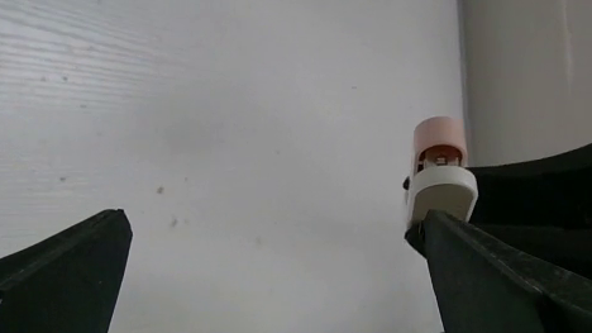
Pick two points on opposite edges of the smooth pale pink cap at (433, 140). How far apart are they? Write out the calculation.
True size ≈ 2.1 cm
Opposite edges: (414, 140), (464, 140)
Size in the image = 464 − 414 = 50 px
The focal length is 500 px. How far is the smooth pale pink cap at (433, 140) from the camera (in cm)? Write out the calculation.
Distance from the camera = focal length × true size ÷ size in the image = 500 × 2.1 ÷ 50 = 21.0 cm
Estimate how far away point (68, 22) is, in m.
0.31
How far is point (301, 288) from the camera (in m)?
0.46
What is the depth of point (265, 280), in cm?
42.8
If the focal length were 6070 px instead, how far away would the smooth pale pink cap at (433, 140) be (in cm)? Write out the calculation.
Distance from the camera = focal length × true size ÷ size in the image = 6070 × 2.1 ÷ 50 = 254.9 cm
